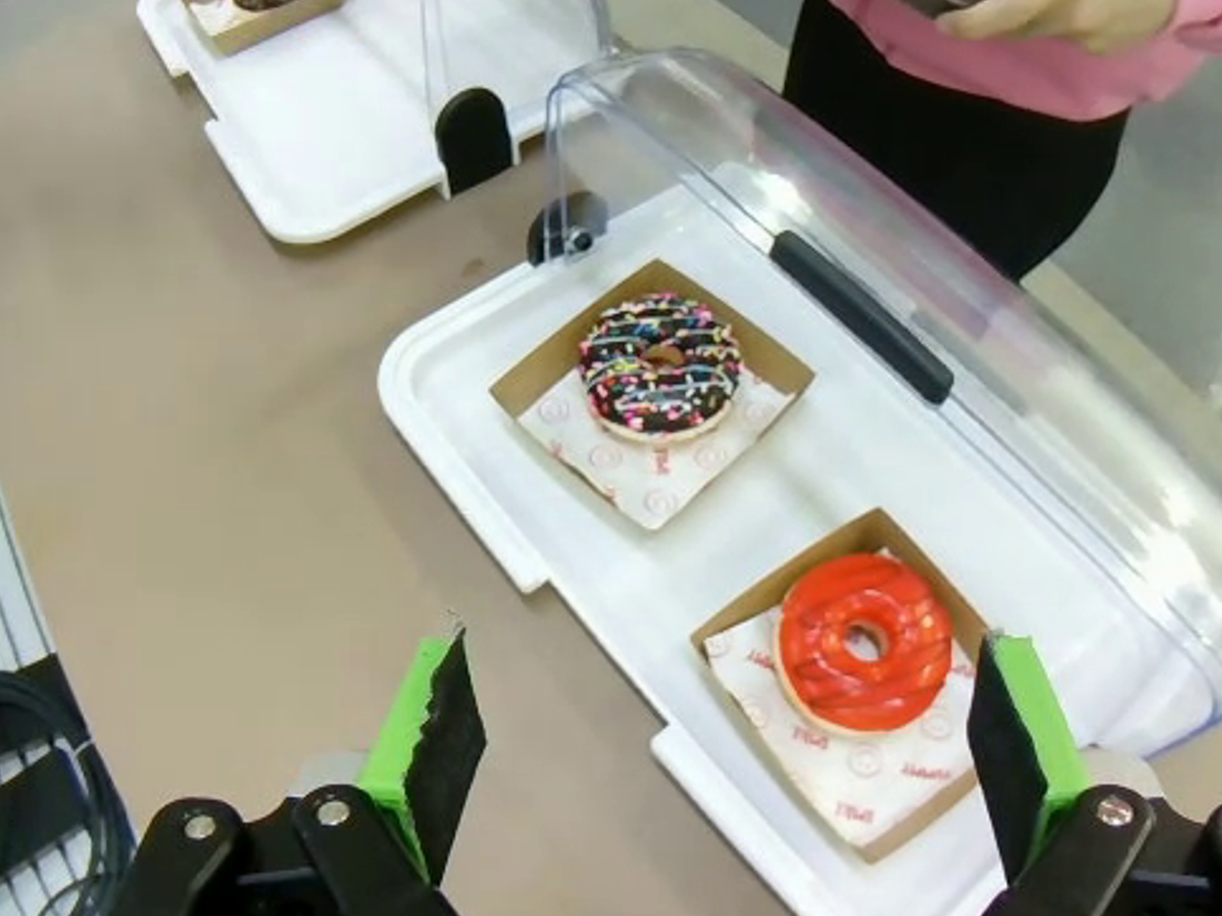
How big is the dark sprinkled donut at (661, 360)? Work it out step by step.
Actual span ≈ 9.1 cm
Endpoints: (585, 388), (738, 344)
Span in pixels = √((738 − 585)² + (388 − 344)²) = 159 px
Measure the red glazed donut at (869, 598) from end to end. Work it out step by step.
Actual span ≈ 8.9 cm
Endpoints: (777, 642), (950, 642)
Span in pixels = 950 − 777 = 173 px
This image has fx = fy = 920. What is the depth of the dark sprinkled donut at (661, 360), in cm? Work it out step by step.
Depth = focal length × actual span / span in pixels = 920 × 9.1 / 159 = 52.7 cm
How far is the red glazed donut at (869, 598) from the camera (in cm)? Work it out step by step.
Depth = focal length × actual span / span in pixels = 920 × 8.9 / 173 = 47.3 cm
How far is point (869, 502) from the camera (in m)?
0.521
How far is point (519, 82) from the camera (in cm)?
62.2
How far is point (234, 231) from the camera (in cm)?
60.0
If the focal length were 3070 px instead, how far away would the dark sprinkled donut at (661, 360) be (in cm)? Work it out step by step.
Depth = focal length × actual span / span in pixels = 3070 × 9.1 / 159 = 175.7 cm
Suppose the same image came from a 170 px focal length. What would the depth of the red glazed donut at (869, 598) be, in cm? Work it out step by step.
Depth = focal length × actual span / span in pixels = 170 × 8.9 / 173 = 8.7 cm
